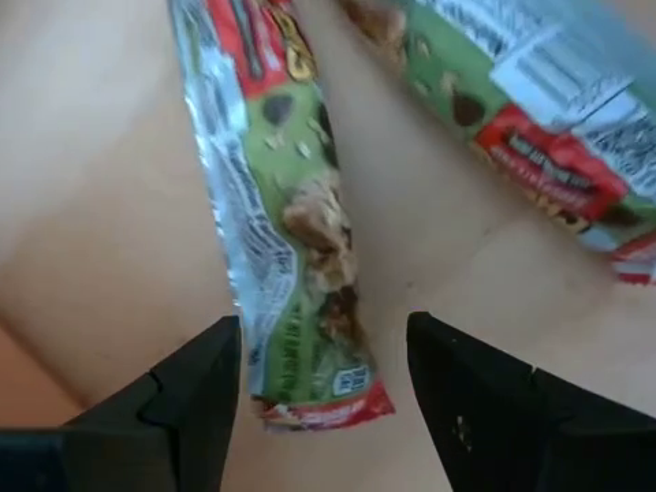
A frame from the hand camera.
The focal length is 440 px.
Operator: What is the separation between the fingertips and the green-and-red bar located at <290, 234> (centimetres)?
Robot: 2.5
